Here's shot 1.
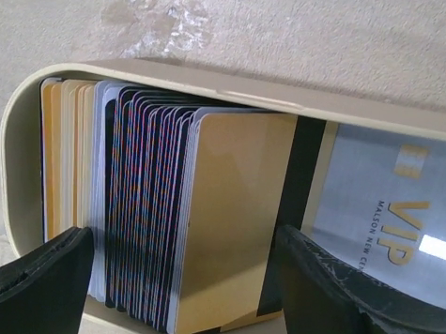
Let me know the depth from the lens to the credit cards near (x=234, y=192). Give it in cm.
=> 13.4
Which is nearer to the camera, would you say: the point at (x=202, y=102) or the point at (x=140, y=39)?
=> point at (x=202, y=102)
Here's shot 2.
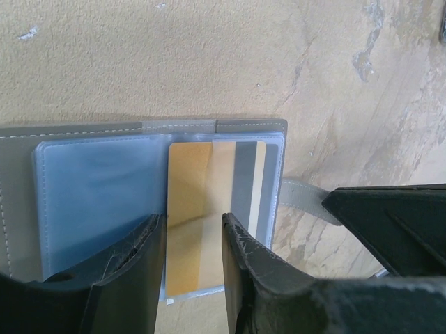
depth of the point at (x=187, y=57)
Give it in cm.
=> 14.3
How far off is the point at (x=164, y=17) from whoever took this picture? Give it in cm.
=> 13.1
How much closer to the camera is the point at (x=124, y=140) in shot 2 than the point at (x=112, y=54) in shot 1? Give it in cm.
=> 4.1
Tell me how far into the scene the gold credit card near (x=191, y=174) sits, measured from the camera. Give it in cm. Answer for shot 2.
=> 14.7
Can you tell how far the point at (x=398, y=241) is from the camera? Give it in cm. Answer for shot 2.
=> 17.3
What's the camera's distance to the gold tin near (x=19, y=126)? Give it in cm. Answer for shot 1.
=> 14.5
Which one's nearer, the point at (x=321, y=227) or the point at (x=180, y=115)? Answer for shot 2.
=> point at (x=180, y=115)
